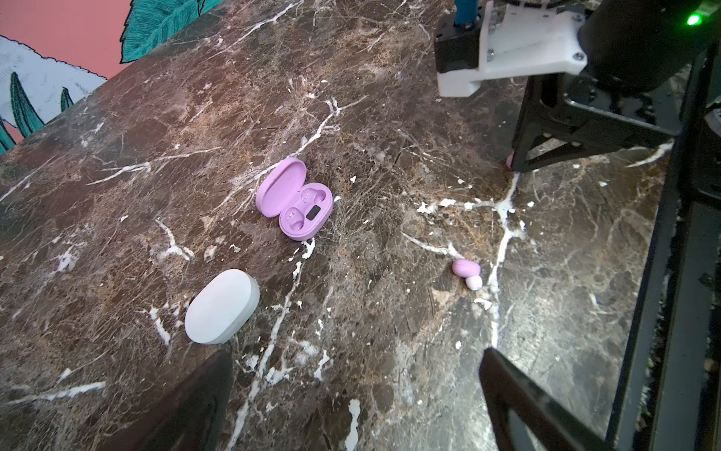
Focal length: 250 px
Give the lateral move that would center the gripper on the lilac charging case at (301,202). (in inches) Left 1.9 inches.
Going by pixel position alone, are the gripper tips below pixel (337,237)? Yes.
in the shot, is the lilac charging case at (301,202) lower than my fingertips No.
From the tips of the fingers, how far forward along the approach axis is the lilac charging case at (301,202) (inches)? 6.6 inches.
